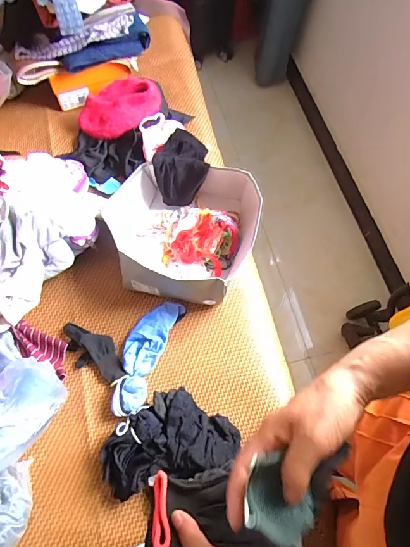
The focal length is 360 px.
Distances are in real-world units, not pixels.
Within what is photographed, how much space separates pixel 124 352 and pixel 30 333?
7.82 inches

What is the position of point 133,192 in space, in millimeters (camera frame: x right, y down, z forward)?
(-171, -193, 853)

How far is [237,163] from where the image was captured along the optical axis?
185.8 centimetres

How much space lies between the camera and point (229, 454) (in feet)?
2.054

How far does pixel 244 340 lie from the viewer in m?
0.749

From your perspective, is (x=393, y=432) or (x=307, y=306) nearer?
(x=393, y=432)

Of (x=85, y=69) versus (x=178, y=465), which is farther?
(x=85, y=69)

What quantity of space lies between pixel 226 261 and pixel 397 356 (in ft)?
1.725

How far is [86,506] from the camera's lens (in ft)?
2.070

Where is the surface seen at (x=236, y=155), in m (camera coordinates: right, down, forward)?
(0.166, -0.615, 1.868)

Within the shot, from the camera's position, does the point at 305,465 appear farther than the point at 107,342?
No

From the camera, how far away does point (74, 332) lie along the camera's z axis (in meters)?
0.737

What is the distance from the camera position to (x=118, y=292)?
80.0 centimetres

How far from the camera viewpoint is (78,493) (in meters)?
0.639

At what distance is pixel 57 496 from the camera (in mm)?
636

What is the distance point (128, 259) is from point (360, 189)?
121.7 centimetres

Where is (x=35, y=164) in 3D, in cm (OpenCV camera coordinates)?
(-38.1, -24.6, 80.7)

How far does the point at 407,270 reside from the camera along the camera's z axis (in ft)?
4.930

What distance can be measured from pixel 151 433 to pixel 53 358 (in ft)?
0.831

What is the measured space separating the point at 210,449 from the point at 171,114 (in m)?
0.849

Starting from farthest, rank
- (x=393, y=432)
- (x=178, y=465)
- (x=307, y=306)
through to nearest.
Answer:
(x=307, y=306) > (x=178, y=465) > (x=393, y=432)

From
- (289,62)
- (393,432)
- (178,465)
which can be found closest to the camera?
(393,432)

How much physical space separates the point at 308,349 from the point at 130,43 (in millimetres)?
1120
